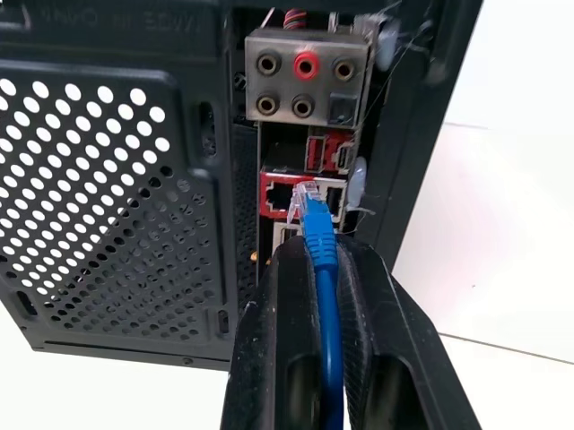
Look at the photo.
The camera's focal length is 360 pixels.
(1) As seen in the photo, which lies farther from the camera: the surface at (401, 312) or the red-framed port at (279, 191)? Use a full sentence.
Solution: Of the surface at (401, 312) and the red-framed port at (279, 191), the one sitting further away is the red-framed port at (279, 191).
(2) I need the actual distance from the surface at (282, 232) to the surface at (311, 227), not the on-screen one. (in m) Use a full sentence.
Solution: The surface at (311, 227) lies at a distance from the surface at (282, 232) of about 0.055 meters.
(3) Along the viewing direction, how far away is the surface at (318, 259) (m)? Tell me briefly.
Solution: The surface at (318, 259) sits 0.084 meters from the camera.
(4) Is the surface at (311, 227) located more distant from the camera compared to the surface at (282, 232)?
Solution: no
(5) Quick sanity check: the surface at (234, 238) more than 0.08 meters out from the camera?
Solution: yes
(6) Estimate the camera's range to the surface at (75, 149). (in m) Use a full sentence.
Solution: The camera is separated from the surface at (75, 149) by 0.126 meters.
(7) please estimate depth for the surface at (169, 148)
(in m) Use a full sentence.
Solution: From the lens, the surface at (169, 148) is about 0.124 meters away.
